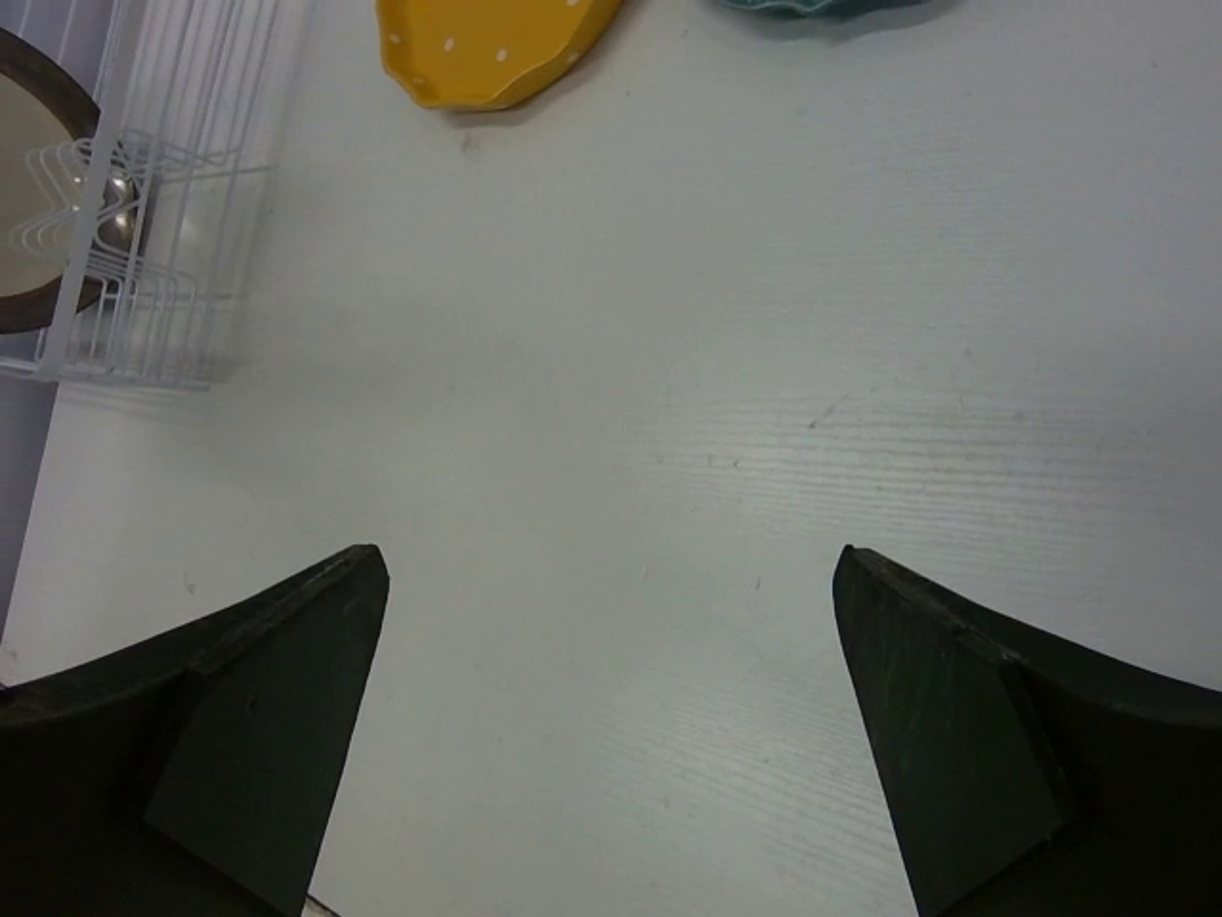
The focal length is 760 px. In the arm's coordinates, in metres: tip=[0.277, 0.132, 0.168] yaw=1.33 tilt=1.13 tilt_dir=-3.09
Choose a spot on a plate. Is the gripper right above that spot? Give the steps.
Plate: pixel (478, 56)
Where the gripper would land: (840, 581)
Offset right in the picture ≈ -0.184 m
Offset up in the picture ≈ 0.303 m
Picture right, in the arm's axes = (cos(yaw), sin(yaw)) = (cos(1.33), sin(1.33)) = (0.238, 0.971)
Picture up, in the arm's axes = (-sin(yaw), cos(yaw)) = (-0.971, 0.238)
Move = offset right × picture right + offset up × picture up = -0.184 × (0.238, 0.971) + 0.303 × (-0.971, 0.238) = (-0.338, -0.107) m
New position = tip + move = (0.277, 0.132) + (-0.338, -0.107) = (-0.061, 0.025) m
Length of the move = √((-0.338)² + (-0.107)²) = 0.355 m
Lined up (within 0.02 m)? 0.355 ≥ 0.02, so no
